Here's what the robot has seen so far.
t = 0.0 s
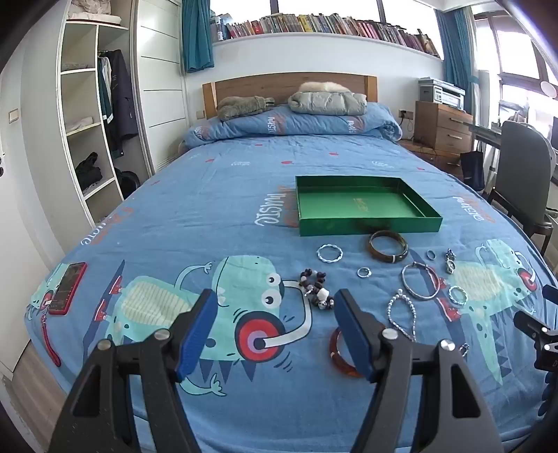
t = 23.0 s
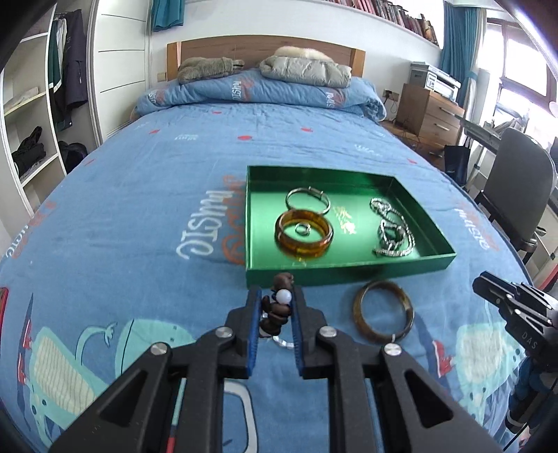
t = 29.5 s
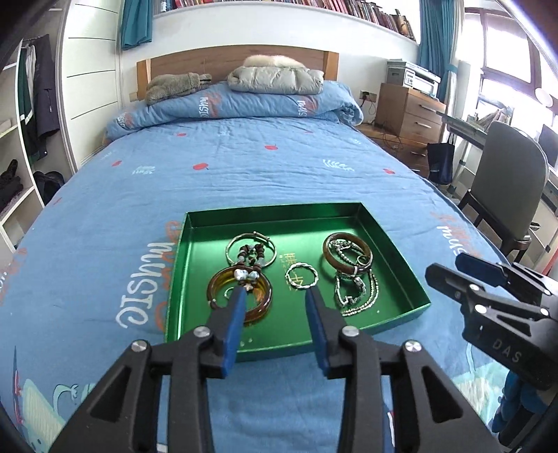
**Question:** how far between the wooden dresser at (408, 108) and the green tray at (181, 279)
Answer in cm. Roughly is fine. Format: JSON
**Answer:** {"estimate_cm": 178}

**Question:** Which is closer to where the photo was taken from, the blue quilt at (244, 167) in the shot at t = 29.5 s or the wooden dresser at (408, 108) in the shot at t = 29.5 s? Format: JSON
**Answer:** {"estimate": "blue quilt"}

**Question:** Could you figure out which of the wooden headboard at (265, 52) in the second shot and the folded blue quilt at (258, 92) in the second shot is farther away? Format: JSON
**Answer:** {"estimate": "wooden headboard"}

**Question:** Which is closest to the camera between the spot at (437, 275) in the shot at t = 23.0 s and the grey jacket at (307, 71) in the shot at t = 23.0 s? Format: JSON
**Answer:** {"estimate": "spot at (437, 275) in the shot at t = 23.0 s"}

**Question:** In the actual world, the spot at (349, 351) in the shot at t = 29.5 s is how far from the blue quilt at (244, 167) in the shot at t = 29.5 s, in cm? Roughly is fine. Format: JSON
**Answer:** {"estimate_cm": 51}

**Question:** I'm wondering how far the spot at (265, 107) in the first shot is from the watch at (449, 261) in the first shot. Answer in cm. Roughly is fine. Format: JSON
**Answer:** {"estimate_cm": 146}

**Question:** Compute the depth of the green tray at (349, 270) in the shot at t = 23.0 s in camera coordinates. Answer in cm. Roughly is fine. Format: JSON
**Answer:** {"estimate_cm": 21}

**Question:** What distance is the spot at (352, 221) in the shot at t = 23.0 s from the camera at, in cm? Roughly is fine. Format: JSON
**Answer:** {"estimate_cm": 31}

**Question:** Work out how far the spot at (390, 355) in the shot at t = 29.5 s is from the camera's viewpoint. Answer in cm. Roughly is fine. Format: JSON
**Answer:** {"estimate_cm": 6}

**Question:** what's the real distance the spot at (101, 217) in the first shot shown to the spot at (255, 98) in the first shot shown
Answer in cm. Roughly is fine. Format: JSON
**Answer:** {"estimate_cm": 141}

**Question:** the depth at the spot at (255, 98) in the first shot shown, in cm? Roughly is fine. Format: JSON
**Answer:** {"estimate_cm": 129}

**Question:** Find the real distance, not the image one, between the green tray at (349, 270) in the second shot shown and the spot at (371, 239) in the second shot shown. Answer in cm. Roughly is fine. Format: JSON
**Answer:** {"estimate_cm": 10}

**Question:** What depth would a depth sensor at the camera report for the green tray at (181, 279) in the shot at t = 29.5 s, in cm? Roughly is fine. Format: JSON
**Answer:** {"estimate_cm": 25}

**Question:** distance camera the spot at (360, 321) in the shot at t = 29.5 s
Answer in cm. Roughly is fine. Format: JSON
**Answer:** {"estimate_cm": 22}

